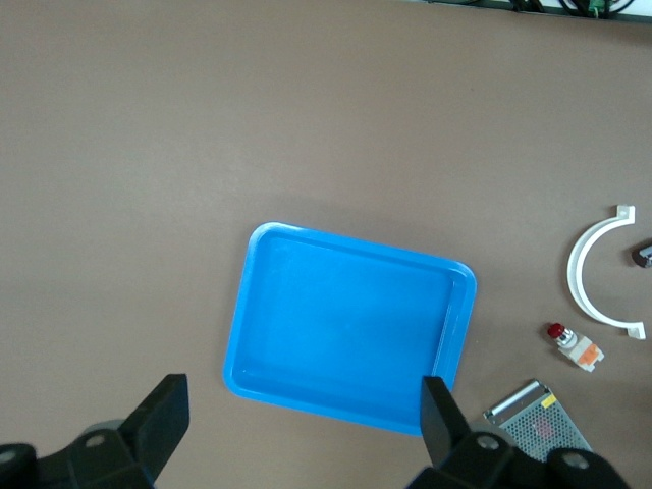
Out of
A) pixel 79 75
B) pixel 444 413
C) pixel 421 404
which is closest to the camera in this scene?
pixel 444 413

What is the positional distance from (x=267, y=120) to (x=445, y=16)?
303mm

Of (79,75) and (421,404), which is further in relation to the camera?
(79,75)

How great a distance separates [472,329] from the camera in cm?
60.0

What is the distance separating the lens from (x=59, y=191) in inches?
23.26

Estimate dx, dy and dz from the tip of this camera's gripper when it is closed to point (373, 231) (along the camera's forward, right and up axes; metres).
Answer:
(0.428, 0.076, 0.088)

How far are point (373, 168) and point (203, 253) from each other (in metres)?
0.285

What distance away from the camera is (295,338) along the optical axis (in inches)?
23.68

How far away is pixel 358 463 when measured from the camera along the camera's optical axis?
0.612 meters

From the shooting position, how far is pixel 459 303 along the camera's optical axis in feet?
1.888

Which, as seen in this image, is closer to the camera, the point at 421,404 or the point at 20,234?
the point at 421,404

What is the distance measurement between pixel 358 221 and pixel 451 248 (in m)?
0.147

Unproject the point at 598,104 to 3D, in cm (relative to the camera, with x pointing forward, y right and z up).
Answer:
(58.0, 39.9, 21.4)

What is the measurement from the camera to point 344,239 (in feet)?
1.851

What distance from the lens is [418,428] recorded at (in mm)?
574

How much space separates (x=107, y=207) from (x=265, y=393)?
0.367 m

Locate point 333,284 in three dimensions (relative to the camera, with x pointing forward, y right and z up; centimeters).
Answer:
(59.6, 0.7, -5.4)

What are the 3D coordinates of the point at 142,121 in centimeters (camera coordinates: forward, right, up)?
(58.4, -27.9, 19.0)

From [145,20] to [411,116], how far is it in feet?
1.367

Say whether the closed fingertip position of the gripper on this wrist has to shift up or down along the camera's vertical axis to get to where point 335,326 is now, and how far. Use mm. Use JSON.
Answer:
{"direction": "down", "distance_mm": 56}

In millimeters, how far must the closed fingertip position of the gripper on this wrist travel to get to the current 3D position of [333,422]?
490

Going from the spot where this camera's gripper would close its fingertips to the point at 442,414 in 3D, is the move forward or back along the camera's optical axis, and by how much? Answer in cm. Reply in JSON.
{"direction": "back", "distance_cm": 4.3}

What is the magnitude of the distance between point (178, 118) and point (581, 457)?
0.616 metres

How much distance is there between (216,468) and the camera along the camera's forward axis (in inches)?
24.17

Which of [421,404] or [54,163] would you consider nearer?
[421,404]

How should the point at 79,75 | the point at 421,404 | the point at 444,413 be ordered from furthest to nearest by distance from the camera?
the point at 79,75, the point at 421,404, the point at 444,413

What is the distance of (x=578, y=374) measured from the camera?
60.3 centimetres
